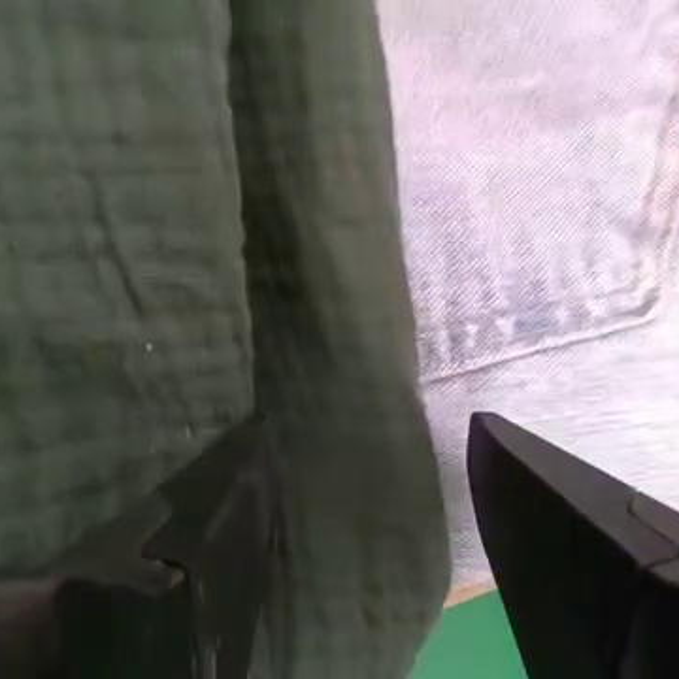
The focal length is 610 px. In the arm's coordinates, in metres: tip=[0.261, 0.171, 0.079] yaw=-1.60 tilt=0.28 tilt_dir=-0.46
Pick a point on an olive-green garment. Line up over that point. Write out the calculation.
Olive-green garment: pixel (61, 248)
Spot straight below the gripper: (368, 430)
Offset right in the picture ≈ -0.057 m
Offset up in the picture ≈ 0.034 m
Picture right, in the arm's axes = (cos(yaw), sin(yaw)) = (cos(-1.60), sin(-1.60)) = (-0.029, -1.000)
Picture up, in the arm's axes = (-sin(yaw), cos(yaw)) = (1.000, -0.029)
Move = offset right · picture right + offset up · picture up = -0.057 · (-0.029, -1.000) + 0.034 · (1.000, -0.029) = (0.036, 0.056) m
Target = tip + move = (0.261, 0.171) + (0.036, 0.056) = (0.297, 0.227) m
Length of the move = √(0.036² + 0.056²) = 0.067 m
Lined up already (within 0.02 m)? 0.067 ≥ 0.02, so no
